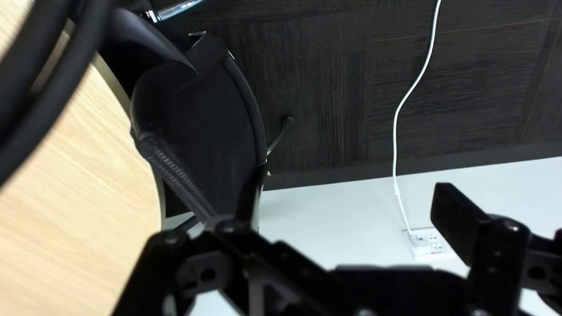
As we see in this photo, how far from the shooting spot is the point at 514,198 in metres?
1.226

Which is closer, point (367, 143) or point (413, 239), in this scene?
point (413, 239)

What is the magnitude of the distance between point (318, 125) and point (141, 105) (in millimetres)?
968

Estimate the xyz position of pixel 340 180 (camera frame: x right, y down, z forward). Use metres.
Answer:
(0.245, 0.092, 1.384)

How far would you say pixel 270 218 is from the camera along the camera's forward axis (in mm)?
1241

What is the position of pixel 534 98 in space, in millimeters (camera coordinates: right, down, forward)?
(1007, -246, 1294)

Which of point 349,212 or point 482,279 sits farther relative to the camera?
point 349,212

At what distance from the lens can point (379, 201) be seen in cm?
126.1

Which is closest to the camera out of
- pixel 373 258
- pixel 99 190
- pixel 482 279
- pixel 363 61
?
pixel 482 279

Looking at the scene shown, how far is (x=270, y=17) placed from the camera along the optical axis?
3.493 feet

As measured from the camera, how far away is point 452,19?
1.099 meters

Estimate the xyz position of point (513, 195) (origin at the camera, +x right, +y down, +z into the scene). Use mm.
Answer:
(883, 139, 1239)

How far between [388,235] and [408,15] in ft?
2.476

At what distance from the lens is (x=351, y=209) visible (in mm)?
1240

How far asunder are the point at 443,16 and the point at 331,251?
88.2cm

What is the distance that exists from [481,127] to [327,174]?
67.8 centimetres

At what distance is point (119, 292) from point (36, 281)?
143 mm

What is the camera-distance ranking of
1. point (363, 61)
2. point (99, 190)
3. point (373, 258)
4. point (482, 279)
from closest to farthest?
point (482, 279) → point (99, 190) → point (373, 258) → point (363, 61)

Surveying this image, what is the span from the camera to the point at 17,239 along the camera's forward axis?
0.535 meters

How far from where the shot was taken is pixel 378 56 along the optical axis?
1164mm

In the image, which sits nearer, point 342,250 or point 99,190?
point 99,190

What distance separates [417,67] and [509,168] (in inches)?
24.19

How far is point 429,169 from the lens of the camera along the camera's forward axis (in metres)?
1.404
